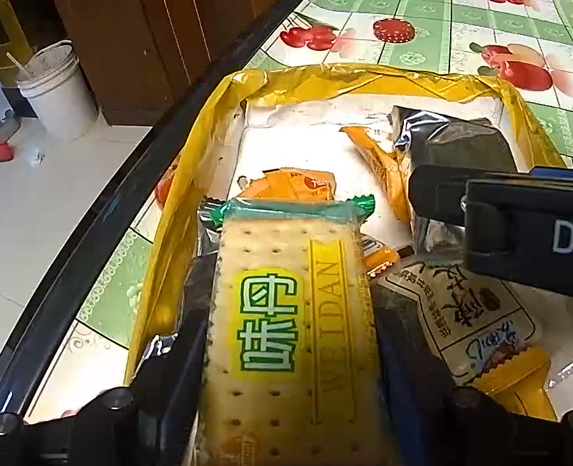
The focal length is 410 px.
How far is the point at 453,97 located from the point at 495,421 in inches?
8.54

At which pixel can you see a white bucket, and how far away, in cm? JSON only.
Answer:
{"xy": [57, 98], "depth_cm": 145.0}

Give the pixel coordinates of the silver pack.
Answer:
(451,157)

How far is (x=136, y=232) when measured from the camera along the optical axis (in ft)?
0.701

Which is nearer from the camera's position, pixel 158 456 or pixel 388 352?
pixel 158 456

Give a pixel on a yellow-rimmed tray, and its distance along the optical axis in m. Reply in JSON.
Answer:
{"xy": [378, 81], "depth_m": 0.235}

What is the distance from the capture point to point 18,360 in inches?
6.86

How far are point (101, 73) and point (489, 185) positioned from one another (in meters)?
1.645

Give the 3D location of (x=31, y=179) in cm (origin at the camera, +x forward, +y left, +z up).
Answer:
(150.4, 110.2, 22.0)

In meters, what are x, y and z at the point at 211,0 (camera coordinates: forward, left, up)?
(1.206, 0.259, 0.783)

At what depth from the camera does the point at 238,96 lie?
0.779ft

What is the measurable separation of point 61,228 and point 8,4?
1.058m

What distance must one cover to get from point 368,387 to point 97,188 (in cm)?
149.9

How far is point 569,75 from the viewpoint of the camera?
27.9 centimetres

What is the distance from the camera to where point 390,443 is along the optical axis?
0.091 metres

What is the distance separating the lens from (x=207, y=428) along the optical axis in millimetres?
91

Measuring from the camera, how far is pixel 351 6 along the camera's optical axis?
1.278 feet

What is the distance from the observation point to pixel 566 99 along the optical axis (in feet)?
0.849

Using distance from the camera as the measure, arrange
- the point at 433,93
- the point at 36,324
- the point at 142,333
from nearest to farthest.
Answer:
the point at 142,333, the point at 36,324, the point at 433,93

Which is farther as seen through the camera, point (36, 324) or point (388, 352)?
point (36, 324)
